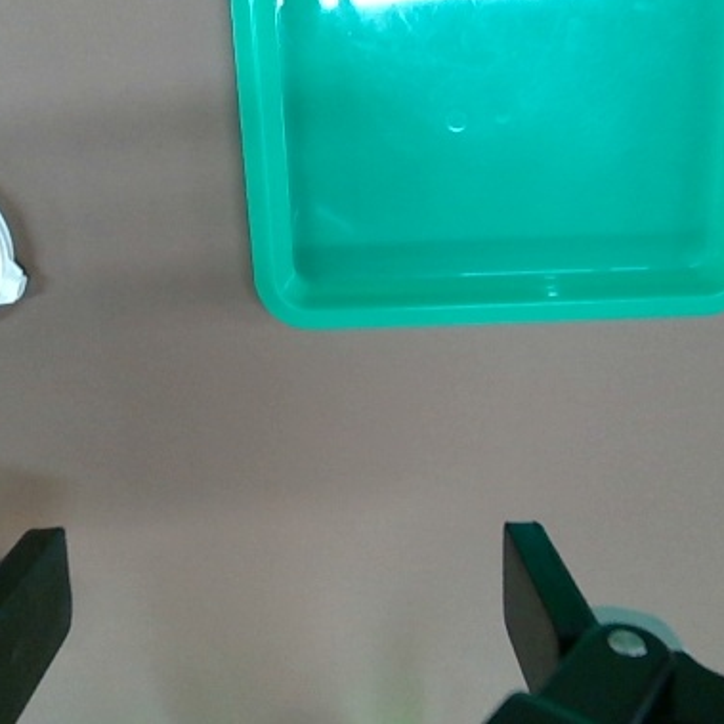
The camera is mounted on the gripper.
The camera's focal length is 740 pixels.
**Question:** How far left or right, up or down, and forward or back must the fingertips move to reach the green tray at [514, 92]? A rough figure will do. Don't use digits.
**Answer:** right: thirteen centimetres; up: fourteen centimetres; forward: thirty-two centimetres

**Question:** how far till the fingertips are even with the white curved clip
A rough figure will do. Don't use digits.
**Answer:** thirty-five centimetres

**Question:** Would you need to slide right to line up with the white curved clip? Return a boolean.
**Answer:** false

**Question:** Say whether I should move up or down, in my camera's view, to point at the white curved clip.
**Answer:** up

